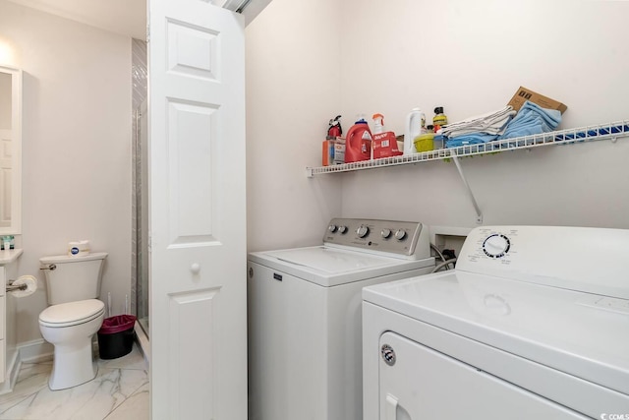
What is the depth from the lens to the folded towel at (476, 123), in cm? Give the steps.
Edge pixels: (439, 134), (515, 110)
Actual size parallel to the image plane ≈ 32.9 cm
Apparent size = √((515 - 439)² + (134 - 110)²) = 80 px
Focal length ≈ 300 px
Depth = focal length × actual size / apparent size = 300 × 32.9 / 80 = 123.4 cm
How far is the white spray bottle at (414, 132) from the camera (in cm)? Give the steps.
Edge pixels: (416, 107), (411, 154)
Actual size parallel to the image plane ≈ 24.9 cm
Apparent size = √((416 - 411)² + (154 - 107)²) = 47 px
Depth = focal length × actual size / apparent size = 300 × 24.9 / 47 = 158.9 cm
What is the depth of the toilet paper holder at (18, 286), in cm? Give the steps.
Edge pixels: (5, 287), (27, 285)
Actual size parallel to the image plane ≈ 15.2 cm
Apparent size = √((27 - 5)² + (287 - 285)²) = 22 px
Depth = focal length × actual size / apparent size = 300 × 15.2 / 22 = 207.3 cm
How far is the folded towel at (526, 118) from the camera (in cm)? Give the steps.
Edge pixels: (504, 128), (562, 119)
Actual size parallel to the image plane ≈ 22.8 cm
Apparent size = √((562 - 504)² + (128 - 119)²) = 59 px
Depth = focal length × actual size / apparent size = 300 × 22.8 / 59 = 115.9 cm
